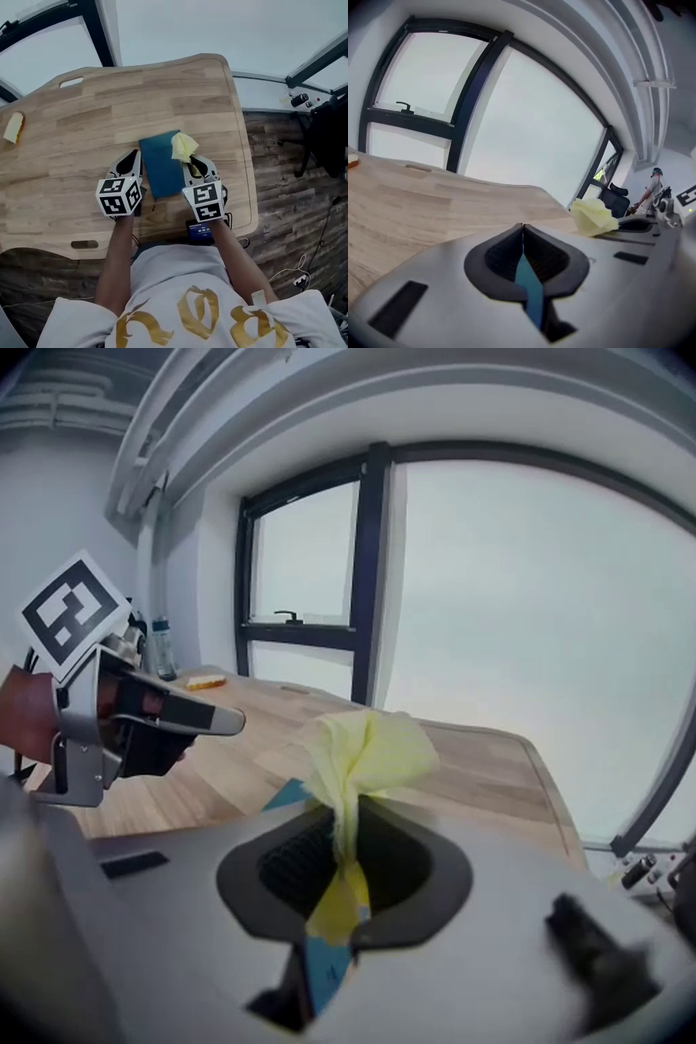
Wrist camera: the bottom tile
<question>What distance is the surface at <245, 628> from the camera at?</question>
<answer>~1233mm</answer>
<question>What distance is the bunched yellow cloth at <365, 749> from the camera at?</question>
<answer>~109mm</answer>
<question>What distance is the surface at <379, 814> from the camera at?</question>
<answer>~80mm</answer>
